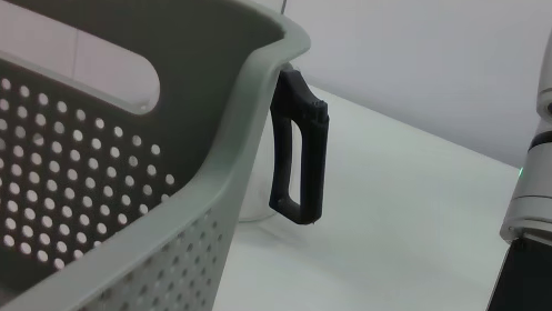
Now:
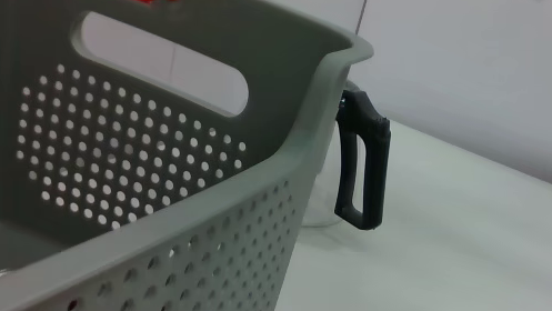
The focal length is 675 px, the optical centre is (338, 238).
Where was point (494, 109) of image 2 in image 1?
[434, 80]
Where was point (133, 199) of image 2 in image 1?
[27, 209]
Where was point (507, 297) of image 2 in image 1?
[456, 291]
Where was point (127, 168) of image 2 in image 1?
[17, 173]
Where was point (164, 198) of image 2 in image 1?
[65, 208]
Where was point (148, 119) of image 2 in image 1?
[39, 116]
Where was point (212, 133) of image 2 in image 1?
[118, 133]
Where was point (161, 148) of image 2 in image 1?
[57, 150]
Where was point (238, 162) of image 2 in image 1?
[151, 168]
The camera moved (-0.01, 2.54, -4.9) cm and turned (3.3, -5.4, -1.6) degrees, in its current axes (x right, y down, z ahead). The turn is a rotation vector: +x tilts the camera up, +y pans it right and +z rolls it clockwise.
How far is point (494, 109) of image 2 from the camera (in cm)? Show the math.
In image 1: (434, 80)
Lens distortion: small
With the camera's turn undone = (434, 80) rotated by (-3.3, 5.4, 1.6) degrees = (502, 122)
Shift in y = 122 - 109 = 13 px
Pixels from centre = 122 - 238 = -116 px
Depth = (focal length * move down - pixels from centre * move ahead) / shift = (675 * 2.54 - (-116) * (-4.9)) / 13 = (1714.5 - 568.4) / 13 = 1146.1 / 13 = 88.2 cm
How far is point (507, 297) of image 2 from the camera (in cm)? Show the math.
In image 1: (456, 291)
Lens distortion: small
With the camera's turn undone = (456, 291) rotated by (-3.3, 5.4, 1.6) degrees = (522, 336)
Shift in y = 336 - 297 = 39 px
Pixels from centre = 336 - 238 = 98 px
Depth = (focal length * move down - pixels from centre * move ahead) / shift = (675 * 2.54 - 98 * (-4.9)) / 39 = (1714.5 - (-480.2)) / 39 = 2194.7 / 39 = 56.3 cm
